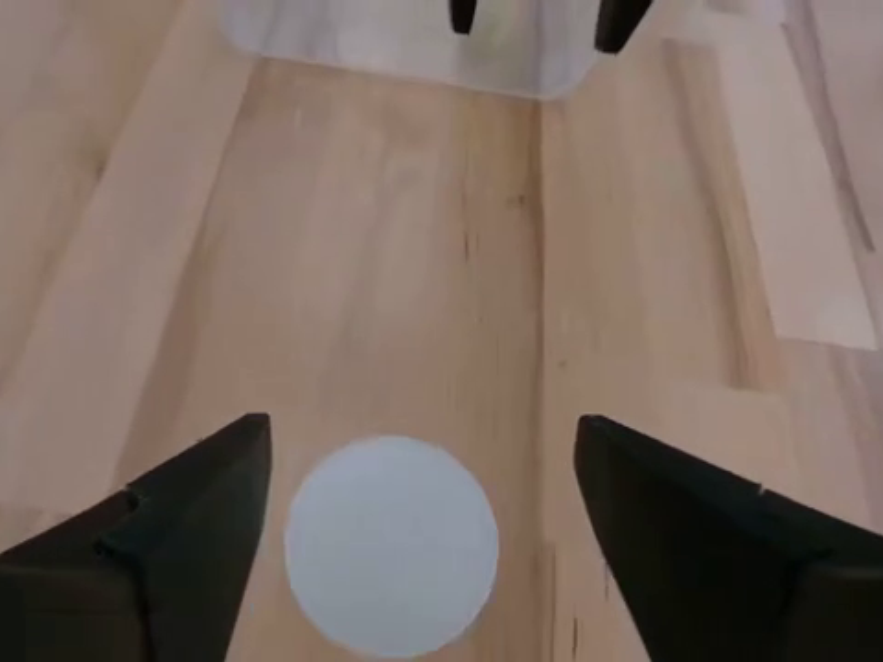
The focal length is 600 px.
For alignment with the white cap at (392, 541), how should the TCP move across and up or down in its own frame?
left by 0.7 cm and down by 2.8 cm
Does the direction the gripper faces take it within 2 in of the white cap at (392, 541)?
yes
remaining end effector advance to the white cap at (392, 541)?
0.6 cm
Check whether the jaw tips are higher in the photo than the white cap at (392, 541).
yes
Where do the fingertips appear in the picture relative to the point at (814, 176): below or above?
below
